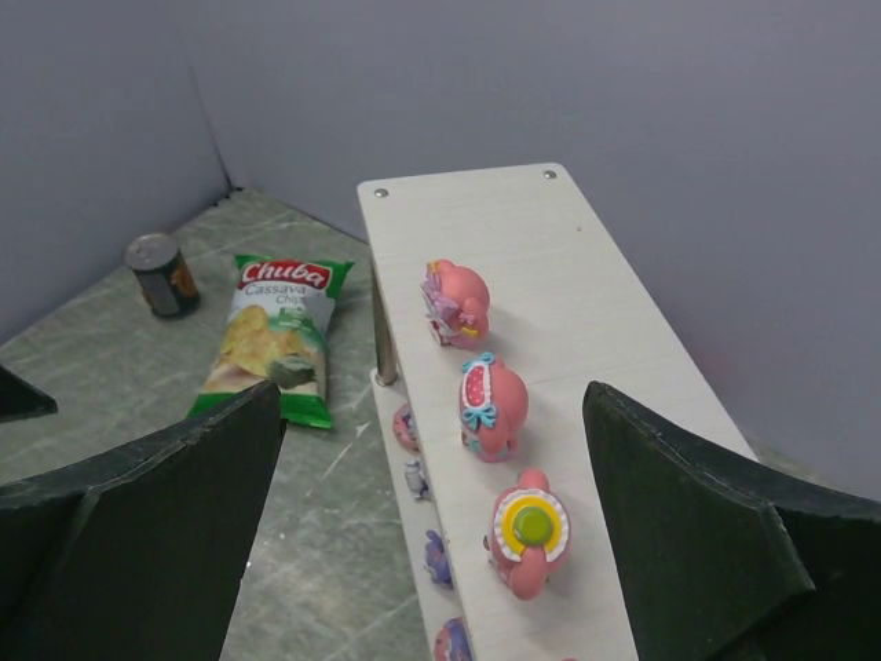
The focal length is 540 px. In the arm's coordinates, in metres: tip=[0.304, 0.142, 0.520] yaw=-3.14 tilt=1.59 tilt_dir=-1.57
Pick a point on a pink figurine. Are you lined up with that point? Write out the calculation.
Pink figurine: pixel (527, 540)
Going straight down, the gripper lands at: (424, 578)
Error right in the image ≈ 0.045 m
Error up in the image ≈ 0.002 m
Image right, in the arm's axes = (cos(yaw), sin(yaw)) = (cos(-3.14), sin(-3.14)) = (-1.000, -0.002)
Image up, in the arm's axes = (-sin(yaw), cos(yaw)) = (0.002, -1.000)
Move = error right * image right + error up * image up = 0.045 * (-1.000, -0.002) + 0.002 * (0.002, -1.000) = (-0.045, -0.002) m
Goal = tip + move = (0.304, 0.142) + (-0.045, -0.002) = (0.259, 0.140) m
Length of the move = sqrt((-0.045)^2 + (-0.002)^2) = 0.045 m
Lined up (within 0.02 m)? 0.045 >= 0.02, so no
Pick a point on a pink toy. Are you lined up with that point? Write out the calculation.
Pink toy: pixel (493, 398)
Going straight down, the gripper lands at: (424, 578)
Error right in the image ≈ 0.032 m
Error up in the image ≈ 0.074 m
Image right, in the arm's axes = (cos(yaw), sin(yaw)) = (cos(-3.14), sin(-3.14)) = (-1.000, -0.002)
Image up, in the arm's axes = (-sin(yaw), cos(yaw)) = (0.002, -1.000)
Move = error right * image right + error up * image up = 0.032 * (-1.000, -0.002) + 0.074 * (0.002, -1.000) = (-0.032, -0.074) m
Goal = tip + move = (0.304, 0.142) + (-0.032, -0.074) = (0.272, 0.068) m
Length of the move = sqrt((-0.032)^2 + (-0.074)^2) = 0.081 m
Lined up (within 0.02 m)? 0.081 >= 0.02, so no
